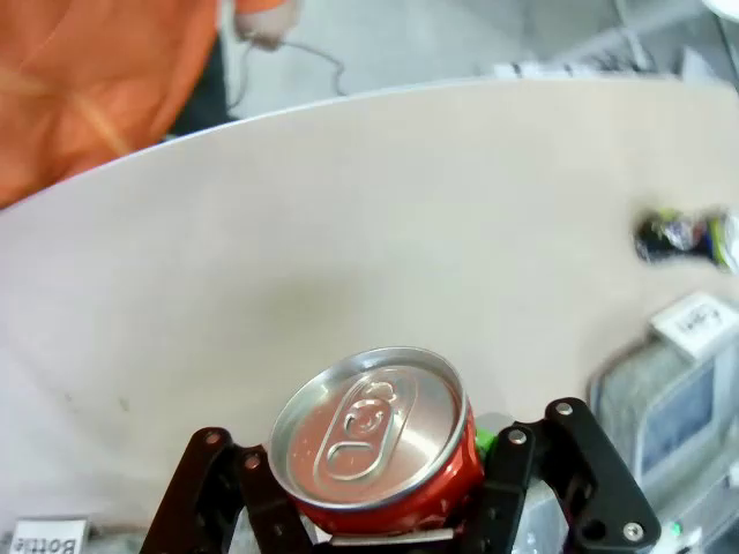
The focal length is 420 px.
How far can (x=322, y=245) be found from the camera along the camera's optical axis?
315mm

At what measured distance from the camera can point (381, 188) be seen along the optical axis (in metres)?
0.317

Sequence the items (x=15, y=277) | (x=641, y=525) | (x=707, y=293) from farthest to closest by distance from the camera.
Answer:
(x=707, y=293) → (x=15, y=277) → (x=641, y=525)

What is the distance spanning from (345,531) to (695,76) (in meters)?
2.151

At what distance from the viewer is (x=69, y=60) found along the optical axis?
7.89 inches

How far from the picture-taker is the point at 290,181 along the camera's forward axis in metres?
0.303

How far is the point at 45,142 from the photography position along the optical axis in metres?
0.252

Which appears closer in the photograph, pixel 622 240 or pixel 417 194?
pixel 417 194

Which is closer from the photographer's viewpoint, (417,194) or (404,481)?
(404,481)

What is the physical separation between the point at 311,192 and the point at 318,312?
9.2 centimetres

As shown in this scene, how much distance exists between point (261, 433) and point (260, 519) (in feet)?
0.861

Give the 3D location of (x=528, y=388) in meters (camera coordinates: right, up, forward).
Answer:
(0.149, -0.099, 0.369)

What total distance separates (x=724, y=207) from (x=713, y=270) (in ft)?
0.293

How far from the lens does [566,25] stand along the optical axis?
1.296 metres

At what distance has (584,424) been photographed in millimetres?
100

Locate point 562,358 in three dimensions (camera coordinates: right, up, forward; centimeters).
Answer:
(18.6, -7.3, 37.3)

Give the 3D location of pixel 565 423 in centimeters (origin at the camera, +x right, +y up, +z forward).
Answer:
(5.3, -3.8, 10.1)

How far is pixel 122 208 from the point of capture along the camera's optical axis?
280 mm

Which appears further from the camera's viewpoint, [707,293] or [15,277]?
[707,293]

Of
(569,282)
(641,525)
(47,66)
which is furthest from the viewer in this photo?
(569,282)

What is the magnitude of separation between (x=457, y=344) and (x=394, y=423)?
0.261m

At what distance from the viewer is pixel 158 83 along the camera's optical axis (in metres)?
0.302

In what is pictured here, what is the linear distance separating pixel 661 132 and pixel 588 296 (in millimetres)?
214
